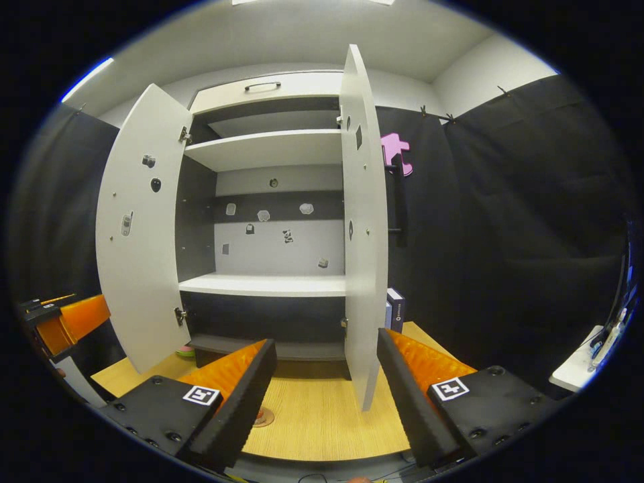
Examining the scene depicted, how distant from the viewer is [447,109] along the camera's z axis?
4.031 ft

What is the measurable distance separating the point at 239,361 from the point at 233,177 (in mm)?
856

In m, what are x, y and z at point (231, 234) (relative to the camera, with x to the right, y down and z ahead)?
(-0.360, -0.033, 0.803)

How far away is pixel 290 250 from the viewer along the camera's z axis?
2.735 feet

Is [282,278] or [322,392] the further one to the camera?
[282,278]

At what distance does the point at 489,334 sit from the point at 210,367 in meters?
1.244

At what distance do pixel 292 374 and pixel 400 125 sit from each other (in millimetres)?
1502

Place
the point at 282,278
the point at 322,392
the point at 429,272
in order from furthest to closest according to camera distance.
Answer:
the point at 429,272, the point at 282,278, the point at 322,392

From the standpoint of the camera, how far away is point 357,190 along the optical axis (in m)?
0.380

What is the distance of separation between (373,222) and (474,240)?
39.17 inches

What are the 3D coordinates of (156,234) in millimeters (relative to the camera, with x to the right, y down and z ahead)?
(-406, -23, 413)

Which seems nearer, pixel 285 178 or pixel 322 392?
pixel 322 392

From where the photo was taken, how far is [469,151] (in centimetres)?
90.1

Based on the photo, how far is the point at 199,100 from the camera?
0.481 metres

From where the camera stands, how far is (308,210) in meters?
0.834

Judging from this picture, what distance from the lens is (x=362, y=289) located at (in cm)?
35.1

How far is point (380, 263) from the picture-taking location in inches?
10.66

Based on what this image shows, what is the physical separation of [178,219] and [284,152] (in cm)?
42.2

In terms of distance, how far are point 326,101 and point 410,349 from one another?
0.738m

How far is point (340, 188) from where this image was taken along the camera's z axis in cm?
82.8

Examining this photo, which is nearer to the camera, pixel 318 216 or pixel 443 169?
pixel 318 216

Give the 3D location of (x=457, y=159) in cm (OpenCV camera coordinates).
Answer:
(79.8, -55.7, 99.9)

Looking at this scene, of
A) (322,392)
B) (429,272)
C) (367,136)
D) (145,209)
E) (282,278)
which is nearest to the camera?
(367,136)
